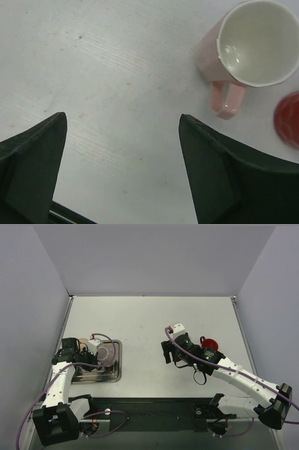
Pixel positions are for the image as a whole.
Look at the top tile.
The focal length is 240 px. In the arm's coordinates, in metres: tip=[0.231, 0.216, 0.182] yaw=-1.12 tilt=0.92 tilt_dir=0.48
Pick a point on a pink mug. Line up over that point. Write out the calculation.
Pink mug: at (253, 43)
Spot straight below the gripper: (129, 108)
Error right in the picture ≈ 0.150 m
Error up in the picture ≈ 0.080 m
Picture right, in the arm's axes = (cos(yaw), sin(yaw)) = (cos(-1.12), sin(-1.12)) = (0.436, -0.900)
Picture up, in the arm's axes = (-sin(yaw), cos(yaw)) = (0.900, 0.436)
Move = error right × picture right + error up × picture up = 0.150 × (0.436, -0.900) + 0.080 × (0.900, 0.436) = (0.137, -0.100) m
Target = tip + move = (0.231, 0.216) + (0.137, -0.100) = (0.368, 0.116) m
Distance to move = √(0.137² + (-0.100)²) = 0.170 m
Lined up before moving (within 0.02 m)? 0.170 ≥ 0.02, so no
